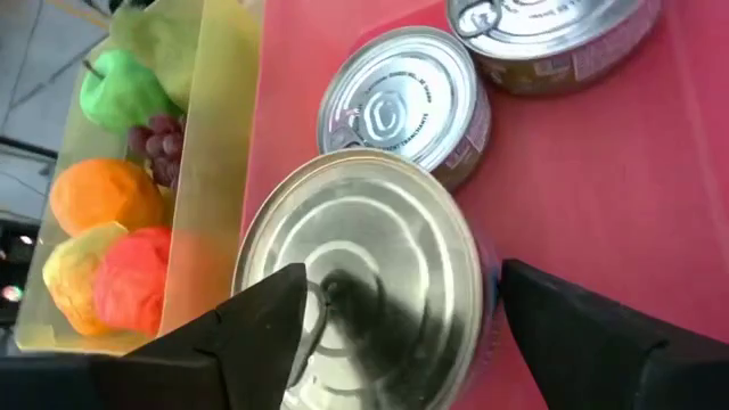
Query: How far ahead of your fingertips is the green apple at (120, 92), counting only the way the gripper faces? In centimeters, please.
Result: 19.6 centimeters along the approach axis.
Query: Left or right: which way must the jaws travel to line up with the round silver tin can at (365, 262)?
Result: Left, no doubt.
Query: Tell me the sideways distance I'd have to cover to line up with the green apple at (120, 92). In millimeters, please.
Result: Roughly 200 millimeters to the left.
